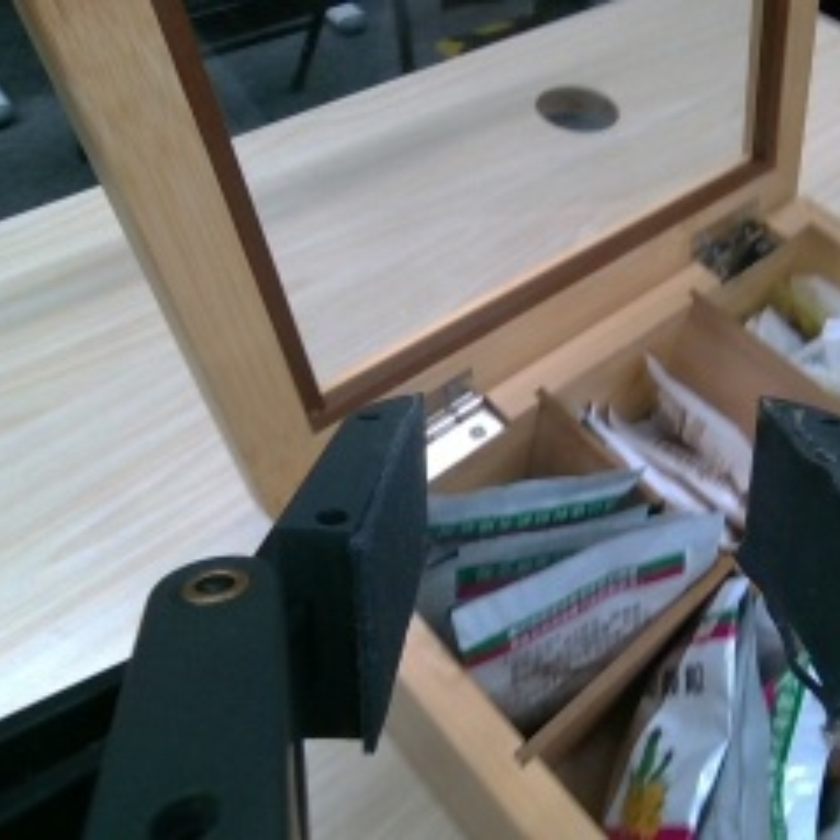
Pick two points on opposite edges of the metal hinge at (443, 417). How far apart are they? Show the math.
Physical size ≈ 1.9 cm
Opposite edges: (428, 394), (467, 452)
Size in the image = √((467 − 428)² + (452 − 394)²) = 70 px
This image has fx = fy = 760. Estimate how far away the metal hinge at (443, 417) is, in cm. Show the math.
Distance from the camera = focal length × physical size ÷ size in the image = 760 × 1.9 ÷ 70 = 20.6 cm
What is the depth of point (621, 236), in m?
0.242
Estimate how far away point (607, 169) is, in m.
0.234
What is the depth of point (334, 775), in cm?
22.1
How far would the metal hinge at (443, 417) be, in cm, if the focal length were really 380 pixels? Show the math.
Distance from the camera = focal length × physical size ÷ size in the image = 380 × 1.9 ÷ 70 = 10.3 cm
